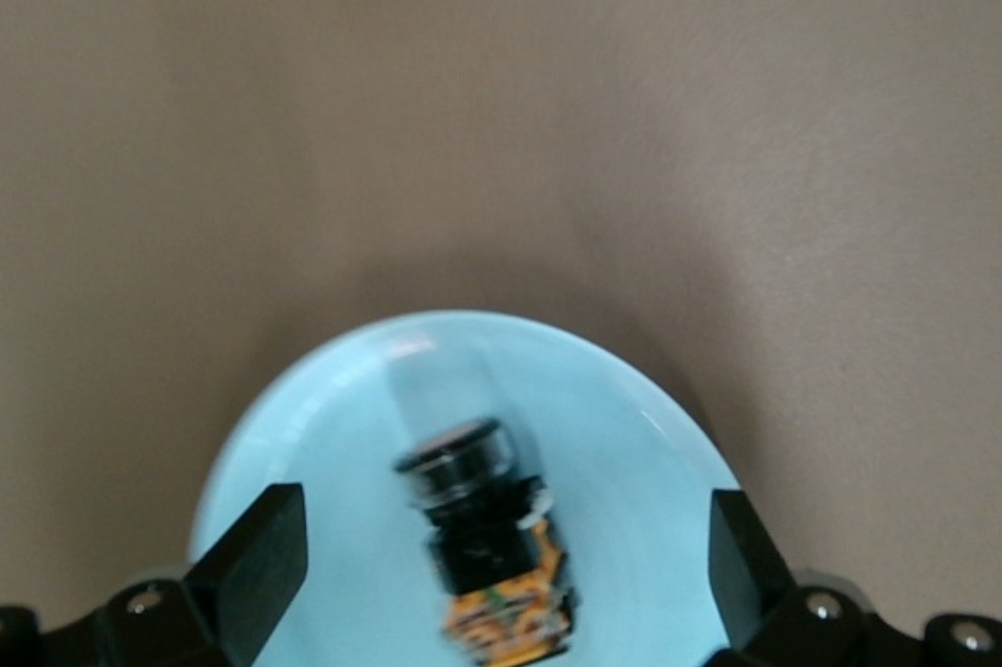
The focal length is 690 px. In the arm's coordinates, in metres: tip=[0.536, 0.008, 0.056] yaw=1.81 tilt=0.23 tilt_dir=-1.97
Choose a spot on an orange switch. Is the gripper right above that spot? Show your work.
Orange switch: pixel (490, 555)
Where the gripper would land: (555, 448)
Offset right in the picture ≈ -0.014 m
Offset up in the picture ≈ -0.023 m
Picture right, in the arm's axes = (cos(yaw), sin(yaw)) = (cos(1.81), sin(1.81)) = (-0.237, 0.972)
Picture up, in the arm's axes = (-sin(yaw), cos(yaw)) = (-0.972, -0.237)
Move = offset right × picture right + offset up × picture up = -0.014 × (-0.237, 0.972) + (-0.023) × (-0.972, -0.237) = (0.026, -0.008) m
New position = tip + move = (0.536, 0.008) + (0.026, -0.008) = (0.562, 0.000) m
Distance to move = √(0.026² + (-0.008)²) = 0.027 m
Lined up (within 0.02 m)? 0.027 ≥ 0.02, so no
